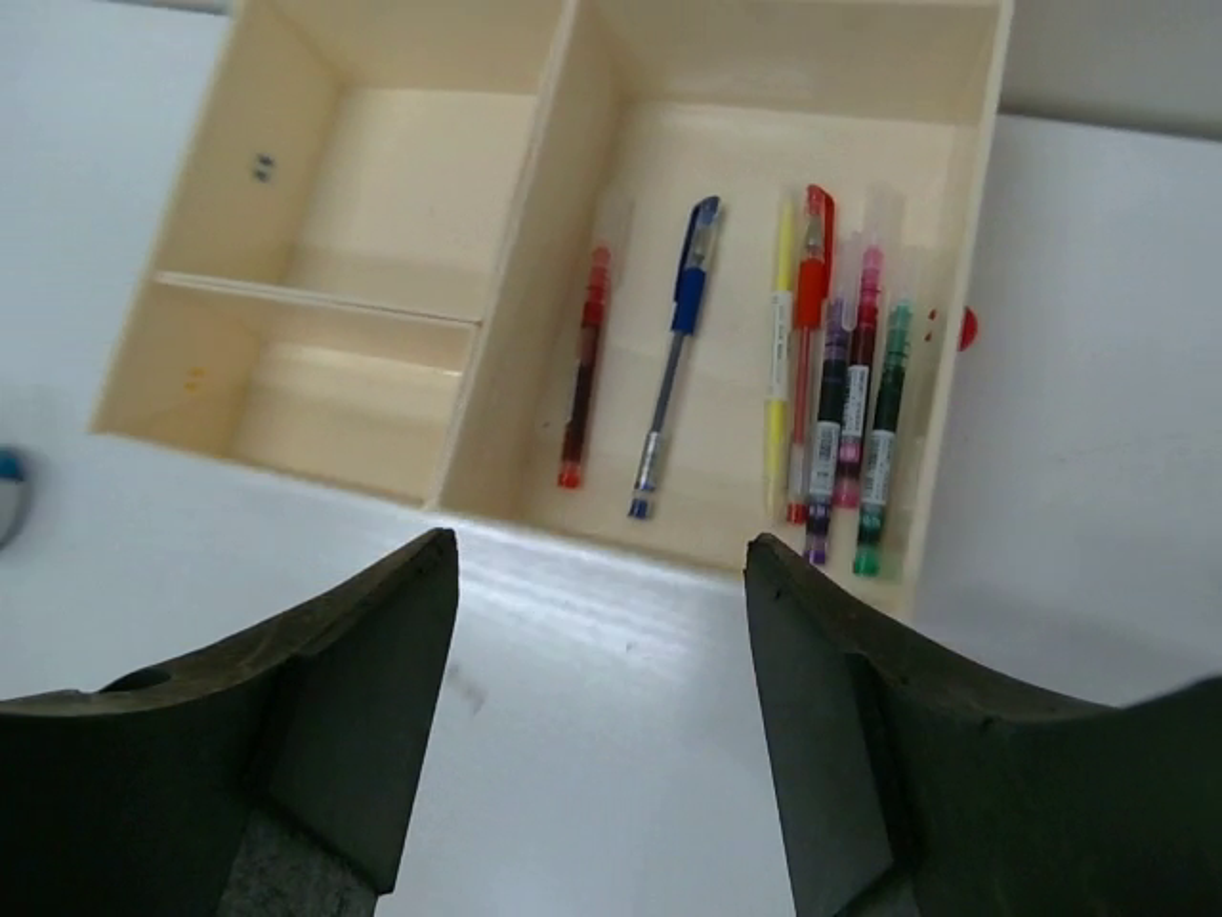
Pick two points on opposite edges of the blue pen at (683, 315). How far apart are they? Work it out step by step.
True span ~ 14.8 cm
Edges: (640, 517), (709, 198)
Span in pixels = sqrt((709 - 640)**2 + (517 - 198)**2) = 326 px
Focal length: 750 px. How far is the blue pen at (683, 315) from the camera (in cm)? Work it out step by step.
Distance from the camera = focal length * true span / span in pixels = 750 * 14.8 / 326 = 34.0 cm
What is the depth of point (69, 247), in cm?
43.9
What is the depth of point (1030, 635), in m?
0.29
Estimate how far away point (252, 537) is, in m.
0.37
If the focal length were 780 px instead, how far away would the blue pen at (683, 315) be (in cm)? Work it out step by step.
Distance from the camera = focal length * true span / span in pixels = 780 * 14.8 / 326 = 35.4 cm
